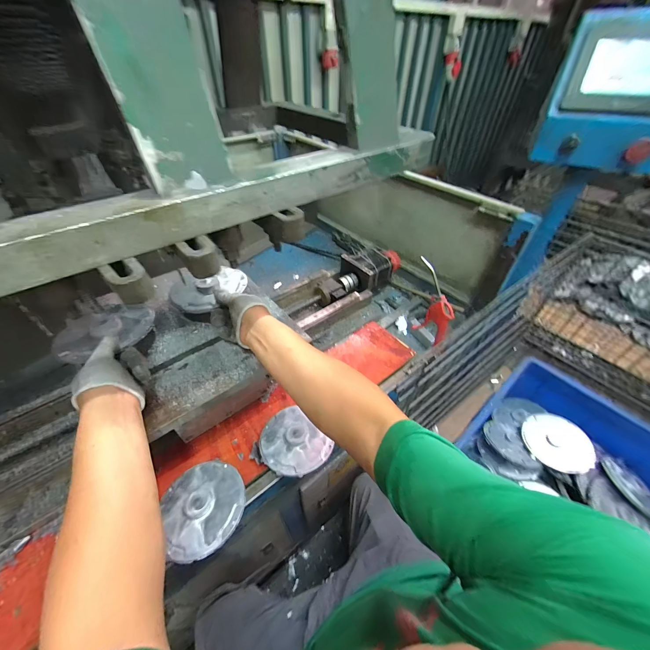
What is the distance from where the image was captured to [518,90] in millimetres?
2045

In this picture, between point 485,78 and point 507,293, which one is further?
point 485,78

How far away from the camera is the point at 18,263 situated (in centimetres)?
20.3

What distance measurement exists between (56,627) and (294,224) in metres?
0.401

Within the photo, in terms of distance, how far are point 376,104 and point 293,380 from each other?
35.2cm

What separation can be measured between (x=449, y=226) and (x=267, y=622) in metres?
0.978

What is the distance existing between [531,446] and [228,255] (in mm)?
851

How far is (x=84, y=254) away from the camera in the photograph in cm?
22.6

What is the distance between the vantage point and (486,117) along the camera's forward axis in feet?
7.197

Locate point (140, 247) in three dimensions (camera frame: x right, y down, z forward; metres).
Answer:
(-0.160, -0.068, 0.248)

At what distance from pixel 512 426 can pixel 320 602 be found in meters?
0.654

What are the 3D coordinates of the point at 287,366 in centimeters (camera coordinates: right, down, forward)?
(-5.2, 5.7, 39.6)

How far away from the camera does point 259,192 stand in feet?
0.935

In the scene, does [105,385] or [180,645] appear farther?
[180,645]

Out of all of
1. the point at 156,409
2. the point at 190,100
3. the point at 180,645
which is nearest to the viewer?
the point at 190,100

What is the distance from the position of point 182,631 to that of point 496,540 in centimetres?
96.3

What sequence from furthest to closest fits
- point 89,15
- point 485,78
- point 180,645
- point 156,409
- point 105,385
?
point 485,78 > point 180,645 > point 156,409 > point 105,385 > point 89,15

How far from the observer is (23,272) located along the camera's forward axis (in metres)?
0.208

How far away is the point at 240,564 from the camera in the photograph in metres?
0.626

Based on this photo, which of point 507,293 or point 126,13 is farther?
point 507,293

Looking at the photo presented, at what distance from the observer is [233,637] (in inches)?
19.54

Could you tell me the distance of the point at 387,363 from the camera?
27.11 inches

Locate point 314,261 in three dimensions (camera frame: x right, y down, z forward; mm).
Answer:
(-41, -241, 1081)
